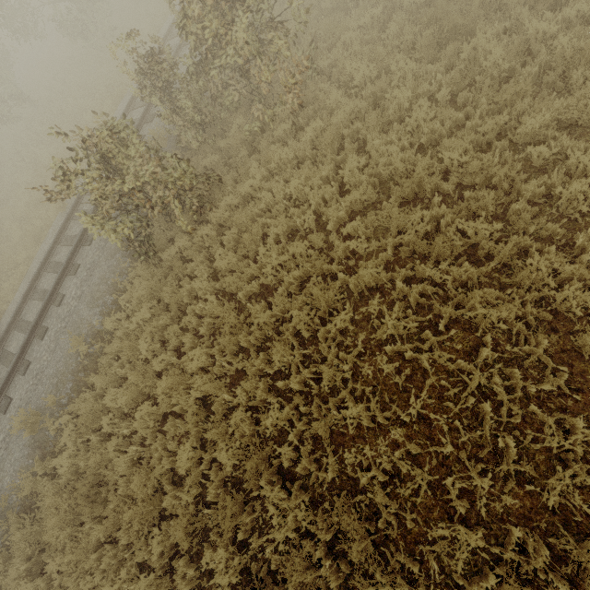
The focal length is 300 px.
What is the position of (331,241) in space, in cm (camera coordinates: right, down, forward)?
(80, -118, 646)

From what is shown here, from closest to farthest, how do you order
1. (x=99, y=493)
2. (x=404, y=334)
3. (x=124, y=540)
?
(x=404, y=334)
(x=124, y=540)
(x=99, y=493)

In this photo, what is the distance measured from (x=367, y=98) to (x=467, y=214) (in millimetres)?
4180

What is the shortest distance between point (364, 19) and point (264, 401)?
9989mm

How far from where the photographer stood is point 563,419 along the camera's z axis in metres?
3.91

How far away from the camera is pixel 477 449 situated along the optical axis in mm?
4168

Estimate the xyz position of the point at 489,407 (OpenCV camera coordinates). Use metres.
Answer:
(2.64, 1.53, 4.02)

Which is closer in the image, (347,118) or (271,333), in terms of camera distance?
(271,333)

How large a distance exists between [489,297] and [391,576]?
406 centimetres

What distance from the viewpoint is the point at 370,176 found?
6531 millimetres

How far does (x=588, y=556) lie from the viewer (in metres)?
3.15

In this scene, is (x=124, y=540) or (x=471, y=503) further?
(x=124, y=540)

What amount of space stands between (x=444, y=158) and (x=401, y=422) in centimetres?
481

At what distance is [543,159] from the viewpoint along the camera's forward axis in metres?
5.23

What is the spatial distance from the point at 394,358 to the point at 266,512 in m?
3.41

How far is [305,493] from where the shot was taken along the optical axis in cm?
487

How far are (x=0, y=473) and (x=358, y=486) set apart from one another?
29.8 ft

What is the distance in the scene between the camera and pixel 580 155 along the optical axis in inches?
176

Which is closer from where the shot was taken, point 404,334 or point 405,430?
point 405,430

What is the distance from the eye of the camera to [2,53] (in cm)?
1914

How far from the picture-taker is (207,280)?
7598 mm

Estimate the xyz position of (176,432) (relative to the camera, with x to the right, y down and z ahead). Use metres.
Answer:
(-2.53, 2.95, 6.31)

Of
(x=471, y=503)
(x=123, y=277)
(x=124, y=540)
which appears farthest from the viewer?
(x=123, y=277)
